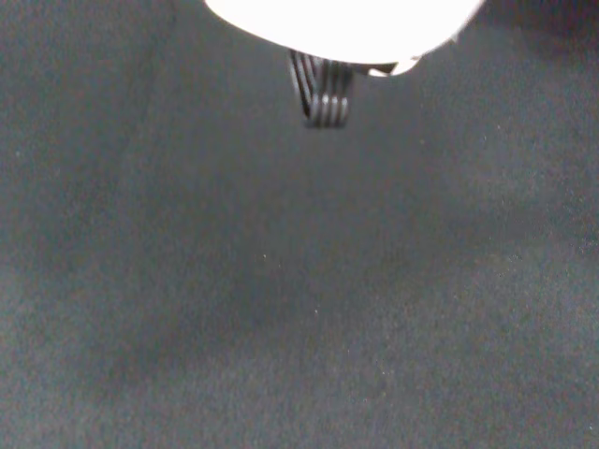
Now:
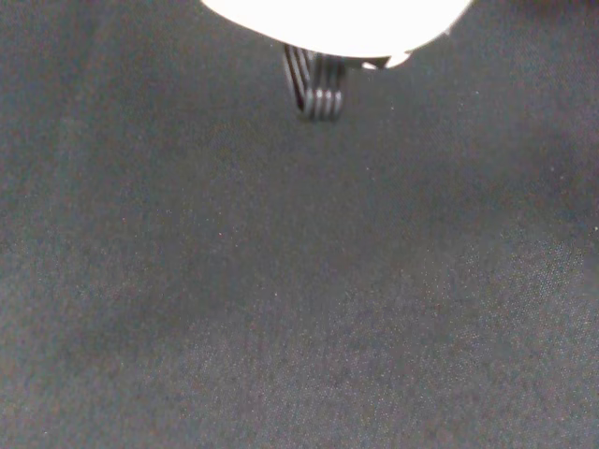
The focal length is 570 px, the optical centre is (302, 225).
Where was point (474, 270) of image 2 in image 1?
[502, 287]
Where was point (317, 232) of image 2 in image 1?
[354, 253]
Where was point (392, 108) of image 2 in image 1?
[421, 140]
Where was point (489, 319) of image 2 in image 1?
[518, 333]
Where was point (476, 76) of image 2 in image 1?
[497, 110]
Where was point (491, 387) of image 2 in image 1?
[522, 399]
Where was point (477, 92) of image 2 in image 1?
[499, 124]
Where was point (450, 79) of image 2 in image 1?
[473, 113]
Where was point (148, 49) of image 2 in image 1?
[201, 92]
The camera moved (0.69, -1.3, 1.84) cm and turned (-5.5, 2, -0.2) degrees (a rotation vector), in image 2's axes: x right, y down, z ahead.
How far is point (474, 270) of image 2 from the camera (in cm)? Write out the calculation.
Same point in image 1: (502, 287)
Lens distortion: small
Corrected for the turn = (502, 287) rotated by (5.5, -2, 0.2) degrees = (479, 232)
Shift in y = 232 − 270 = -38 px
Pixels from centre = 232 − 225 = 7 px
Depth = (focal length × move down − pixels from centre × move ahead) ÷ shift = (570 × (-1.3) − 7 × 1.84) ÷ (-38) = (-741 − 12.88) ÷ (-38) = -753.88 ÷ (-38) = 19.8 cm
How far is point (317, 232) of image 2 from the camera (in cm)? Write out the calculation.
Same point in image 1: (354, 253)
Lens distortion: small
Corrected for the turn = (354, 253) rotated by (5.5, -2, 0.2) degrees = (334, 198)
Shift in y = 198 − 232 = -34 px
Pixels from centre = 198 − 225 = -27 px
Depth = (focal length × move down − pixels from centre × move ahead) ÷ shift = (570 × (-1.3) − (-27) × 1.84) ÷ (-34) = (-741 − (-49.68)) ÷ (-34) = -691.32 ÷ (-34) = 20.3 cm
